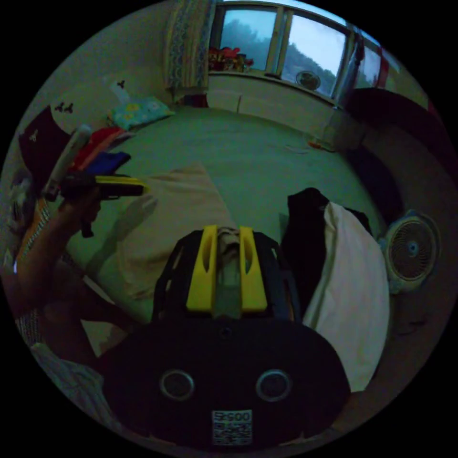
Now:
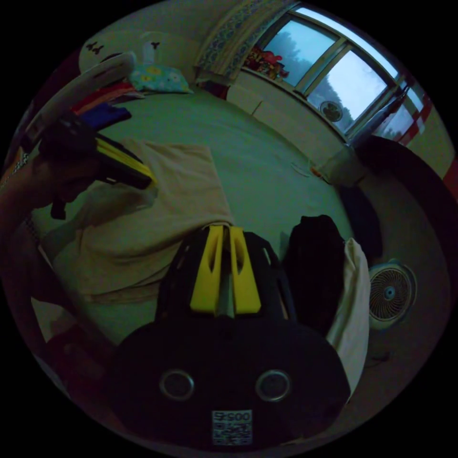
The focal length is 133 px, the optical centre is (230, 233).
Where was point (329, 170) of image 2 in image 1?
[330, 137]
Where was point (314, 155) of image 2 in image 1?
[309, 129]
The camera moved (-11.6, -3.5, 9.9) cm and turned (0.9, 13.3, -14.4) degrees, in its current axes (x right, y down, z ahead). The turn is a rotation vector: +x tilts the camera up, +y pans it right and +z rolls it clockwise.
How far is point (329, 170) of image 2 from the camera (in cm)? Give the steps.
Same point in image 1: (330, 137)
Lens distortion: too large to triangulate
Depth ≈ 159.5 cm
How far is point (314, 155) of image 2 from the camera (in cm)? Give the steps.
Same point in image 1: (309, 129)
Lens distortion: too large to triangulate
Depth ≈ 161.9 cm
